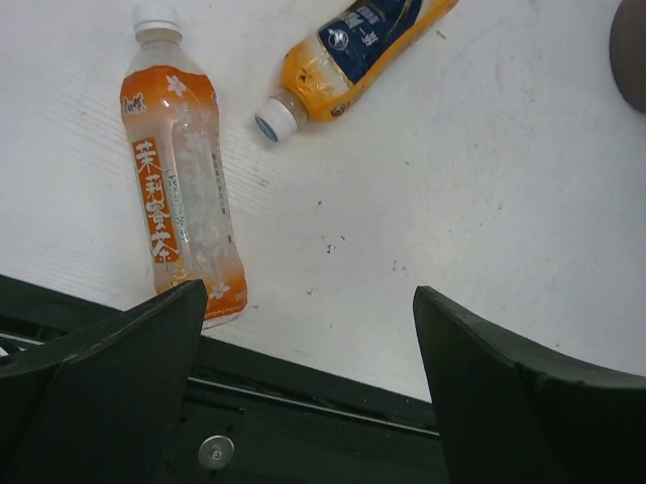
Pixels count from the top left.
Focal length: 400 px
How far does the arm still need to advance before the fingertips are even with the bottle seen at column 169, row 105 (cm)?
14.2 centimeters
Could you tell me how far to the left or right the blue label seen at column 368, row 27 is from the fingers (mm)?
right: 38 millimeters
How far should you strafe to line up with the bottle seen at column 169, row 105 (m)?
left: 0.092 meters
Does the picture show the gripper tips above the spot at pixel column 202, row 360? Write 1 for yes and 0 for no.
1
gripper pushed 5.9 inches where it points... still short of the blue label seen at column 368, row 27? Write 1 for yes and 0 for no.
1
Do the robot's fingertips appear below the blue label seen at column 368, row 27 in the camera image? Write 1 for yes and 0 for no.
1
